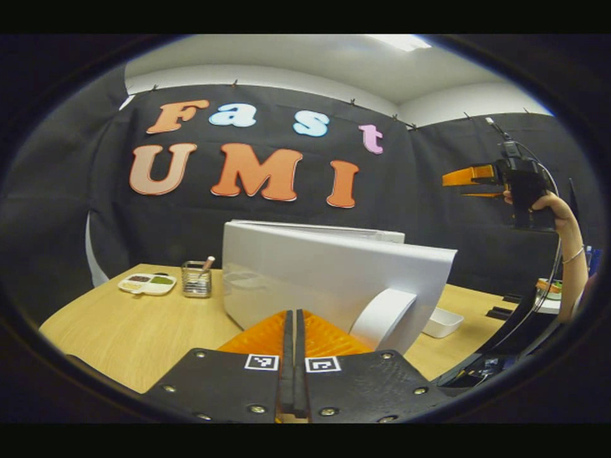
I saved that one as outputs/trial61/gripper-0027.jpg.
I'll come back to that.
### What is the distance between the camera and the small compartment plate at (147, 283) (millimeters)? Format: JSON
{"result_mm": 440}

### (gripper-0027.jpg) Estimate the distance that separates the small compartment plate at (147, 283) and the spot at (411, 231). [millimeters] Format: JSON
{"result_mm": 1266}

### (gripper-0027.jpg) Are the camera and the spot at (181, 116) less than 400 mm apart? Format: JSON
{"result": false}

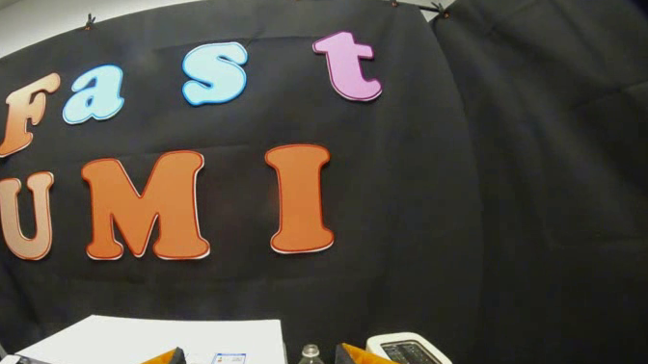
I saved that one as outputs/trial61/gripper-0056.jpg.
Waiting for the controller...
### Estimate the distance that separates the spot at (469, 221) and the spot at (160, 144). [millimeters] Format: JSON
{"result_mm": 883}

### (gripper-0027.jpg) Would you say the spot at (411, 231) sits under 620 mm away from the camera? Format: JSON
{"result": false}

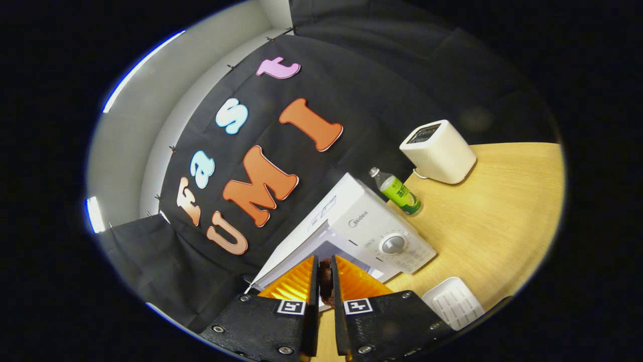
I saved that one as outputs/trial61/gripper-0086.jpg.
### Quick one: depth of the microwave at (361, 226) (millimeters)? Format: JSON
{"result_mm": 220}

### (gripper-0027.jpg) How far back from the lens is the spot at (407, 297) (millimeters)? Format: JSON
{"result_mm": 122}

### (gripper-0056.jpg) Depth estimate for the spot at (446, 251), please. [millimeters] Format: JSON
{"result_mm": 799}

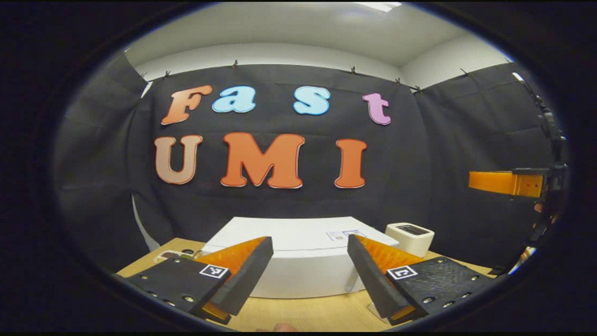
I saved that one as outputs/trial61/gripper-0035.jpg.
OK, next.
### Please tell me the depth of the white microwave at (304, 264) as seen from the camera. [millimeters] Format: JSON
{"result_mm": 273}

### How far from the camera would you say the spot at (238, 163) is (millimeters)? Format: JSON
{"result_mm": 741}

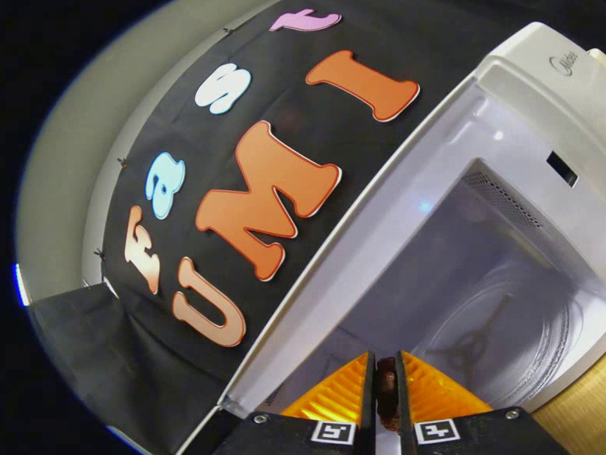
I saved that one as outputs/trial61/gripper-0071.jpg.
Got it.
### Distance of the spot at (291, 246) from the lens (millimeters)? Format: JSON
{"result_mm": 574}

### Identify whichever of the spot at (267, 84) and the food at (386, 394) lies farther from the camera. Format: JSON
{"result": "spot at (267, 84)"}

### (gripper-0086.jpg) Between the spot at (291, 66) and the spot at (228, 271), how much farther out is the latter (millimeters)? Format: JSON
{"result_mm": 98}

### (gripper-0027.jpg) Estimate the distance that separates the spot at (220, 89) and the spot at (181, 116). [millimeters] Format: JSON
{"result_mm": 261}

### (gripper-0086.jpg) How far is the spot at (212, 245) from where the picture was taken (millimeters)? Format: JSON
{"result_mm": 743}

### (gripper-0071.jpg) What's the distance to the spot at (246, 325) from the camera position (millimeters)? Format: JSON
{"result_mm": 638}

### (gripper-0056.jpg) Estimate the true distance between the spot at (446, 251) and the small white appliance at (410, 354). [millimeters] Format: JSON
{"result_mm": 421}

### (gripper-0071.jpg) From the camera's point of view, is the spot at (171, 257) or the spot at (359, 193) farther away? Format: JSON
{"result": "spot at (171, 257)"}

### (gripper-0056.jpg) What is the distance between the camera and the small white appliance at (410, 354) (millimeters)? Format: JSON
{"result_mm": 439}

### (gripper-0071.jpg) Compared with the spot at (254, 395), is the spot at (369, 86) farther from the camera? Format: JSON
{"result": true}

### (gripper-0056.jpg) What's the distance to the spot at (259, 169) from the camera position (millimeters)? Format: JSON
{"result_mm": 739}

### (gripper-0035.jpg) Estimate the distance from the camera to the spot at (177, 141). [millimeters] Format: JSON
{"result_mm": 712}

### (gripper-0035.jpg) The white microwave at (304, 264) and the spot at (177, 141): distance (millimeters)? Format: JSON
{"result_mm": 845}

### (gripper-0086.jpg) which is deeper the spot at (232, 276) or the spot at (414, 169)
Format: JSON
{"result": "spot at (232, 276)"}

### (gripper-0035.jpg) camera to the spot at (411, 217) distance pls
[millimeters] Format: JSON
{"result_mm": 800}

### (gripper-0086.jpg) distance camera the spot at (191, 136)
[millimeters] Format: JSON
{"result_mm": 722}

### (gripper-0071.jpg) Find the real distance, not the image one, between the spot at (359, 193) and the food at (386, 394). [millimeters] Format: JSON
{"result_mm": 463}

